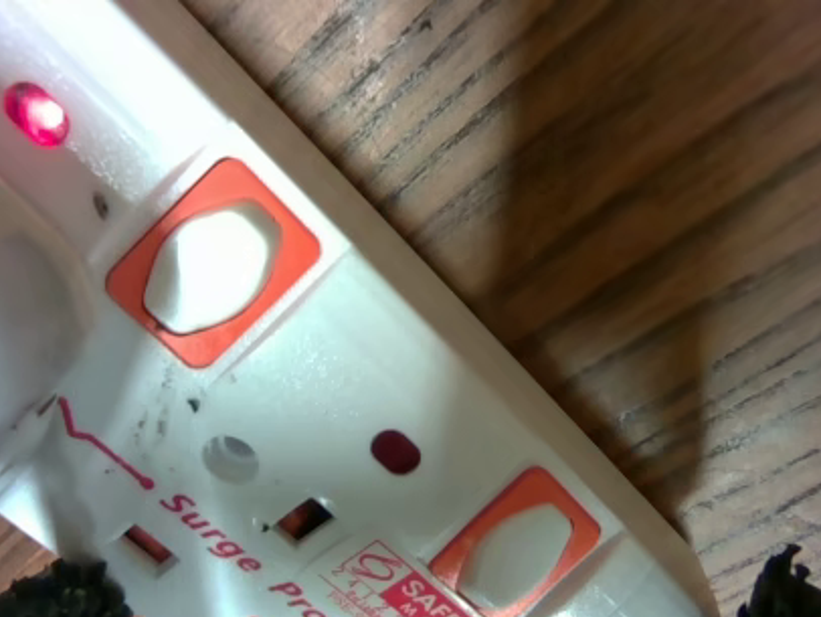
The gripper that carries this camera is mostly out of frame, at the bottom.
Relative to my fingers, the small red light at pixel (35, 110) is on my left.
